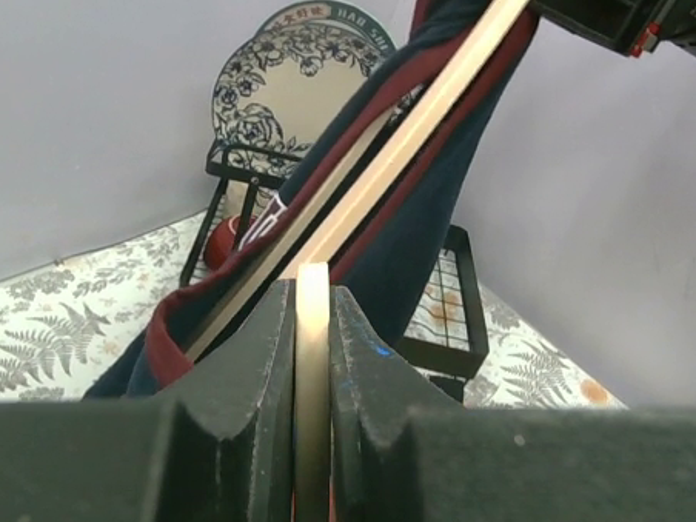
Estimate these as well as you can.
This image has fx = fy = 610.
Operator: the depth at point [125, 350]? Round it.
Robot: about 0.68 m
Operator: Say whether point [23, 337] sits closer to the lens than point [592, 293] does.
Robot: yes
Operator: Which has the lower depth value, point [325, 299] or point [16, 185]?
Robot: point [325, 299]
Operator: Next, the distance between point [23, 337] and point [592, 293]. Round it.
Robot: about 0.77 m
Operator: Tell me: point [193, 46] or point [610, 401], which is nearer the camera?
Robot: point [193, 46]
Operator: How far do you reckon point [125, 350] is from point [610, 401]? Round it.
Robot: about 0.67 m
Operator: need distance point [193, 46] to point [16, 185]
Round it.
Robot: about 0.28 m
